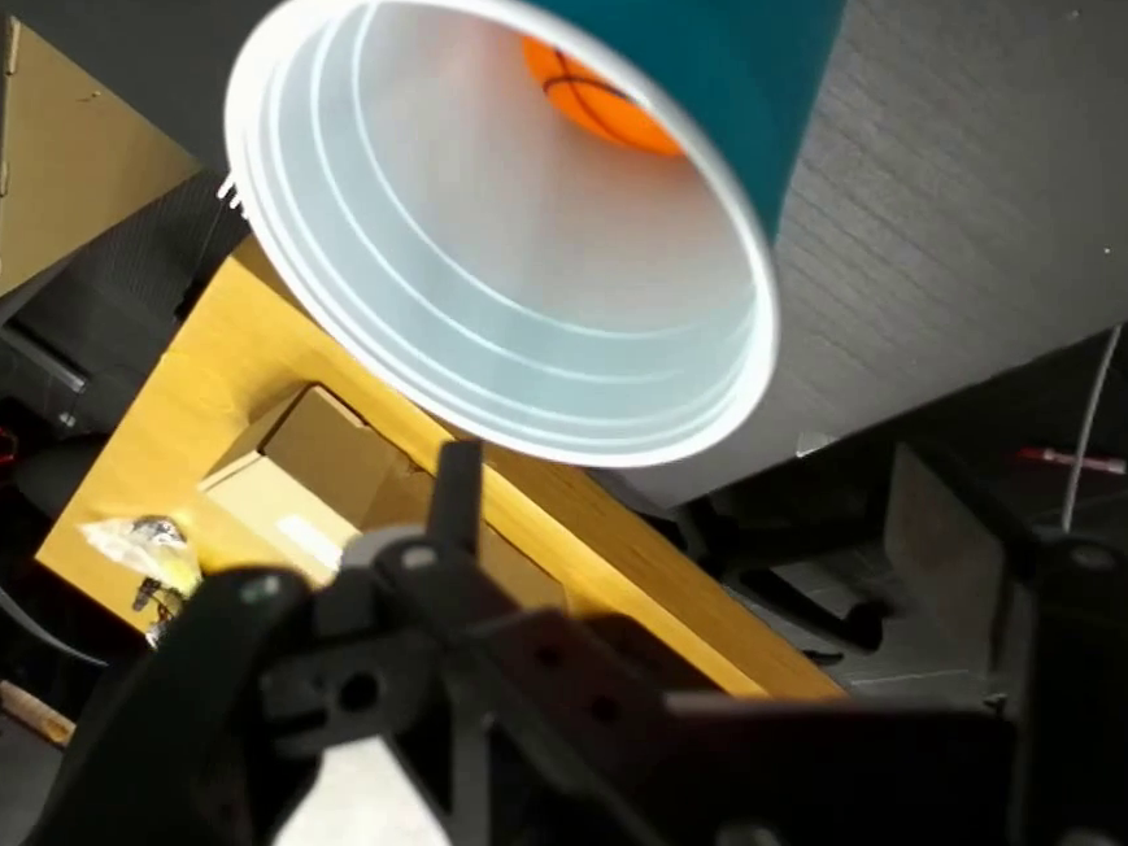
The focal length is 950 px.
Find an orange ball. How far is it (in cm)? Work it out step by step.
Location: (597, 101)
Endpoints: (523, 55), (666, 156)
Span in the image = √((666 - 523)² + (156 - 55)²) = 175 px
Actual span ≈ 3.9 cm
Distance = focal length · actual span / span in the image = 950 · 3.9 / 175 = 21.2 cm
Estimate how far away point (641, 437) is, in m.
0.174
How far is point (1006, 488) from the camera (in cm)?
140.8
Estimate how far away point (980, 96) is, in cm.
22.4
